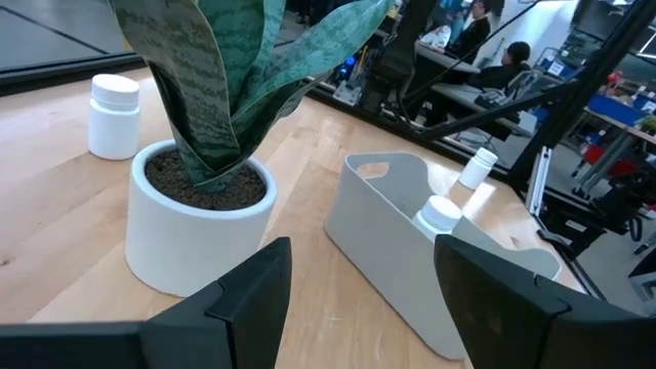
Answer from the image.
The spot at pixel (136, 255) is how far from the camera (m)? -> 0.223 m
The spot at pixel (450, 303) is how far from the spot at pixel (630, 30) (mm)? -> 774 mm
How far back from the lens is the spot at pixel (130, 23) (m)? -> 0.136 m
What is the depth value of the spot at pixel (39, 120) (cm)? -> 32.8 cm
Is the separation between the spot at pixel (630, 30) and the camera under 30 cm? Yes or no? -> No
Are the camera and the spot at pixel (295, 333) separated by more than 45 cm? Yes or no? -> No
